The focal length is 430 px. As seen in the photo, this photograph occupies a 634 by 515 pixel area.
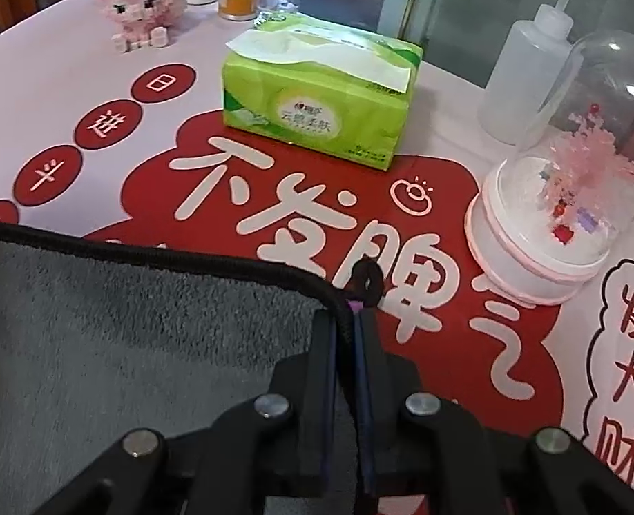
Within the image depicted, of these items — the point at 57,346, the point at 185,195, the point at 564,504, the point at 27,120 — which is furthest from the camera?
the point at 27,120

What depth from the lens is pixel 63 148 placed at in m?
0.285

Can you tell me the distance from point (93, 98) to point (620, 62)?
1.293ft

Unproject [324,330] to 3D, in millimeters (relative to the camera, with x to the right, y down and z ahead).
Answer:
(2, 19, 109)

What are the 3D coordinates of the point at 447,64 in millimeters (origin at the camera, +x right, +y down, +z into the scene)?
(157, -232, 457)

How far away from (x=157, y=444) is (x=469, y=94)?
0.415m

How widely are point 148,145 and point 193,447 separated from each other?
27.5 centimetres

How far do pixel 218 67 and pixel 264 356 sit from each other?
31.1 centimetres

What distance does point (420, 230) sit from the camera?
0.927 ft

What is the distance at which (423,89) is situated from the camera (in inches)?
14.85

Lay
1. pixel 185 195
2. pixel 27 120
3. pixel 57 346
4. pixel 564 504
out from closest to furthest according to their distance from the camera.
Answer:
pixel 564 504, pixel 57 346, pixel 185 195, pixel 27 120

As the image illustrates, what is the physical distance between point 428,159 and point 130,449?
305 millimetres

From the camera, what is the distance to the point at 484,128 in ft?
1.163

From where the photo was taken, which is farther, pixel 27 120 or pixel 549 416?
pixel 27 120

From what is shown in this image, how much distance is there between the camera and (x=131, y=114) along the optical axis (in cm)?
31.3

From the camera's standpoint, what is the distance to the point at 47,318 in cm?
16.9

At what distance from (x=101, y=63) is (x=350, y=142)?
27.1 cm

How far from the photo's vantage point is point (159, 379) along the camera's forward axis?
153mm

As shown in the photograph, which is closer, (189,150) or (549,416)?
(549,416)

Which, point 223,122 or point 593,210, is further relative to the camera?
point 223,122

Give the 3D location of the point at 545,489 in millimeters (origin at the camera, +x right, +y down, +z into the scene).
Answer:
(37, 41, 56)

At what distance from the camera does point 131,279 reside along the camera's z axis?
15.7 centimetres

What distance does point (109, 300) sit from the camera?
16.1cm
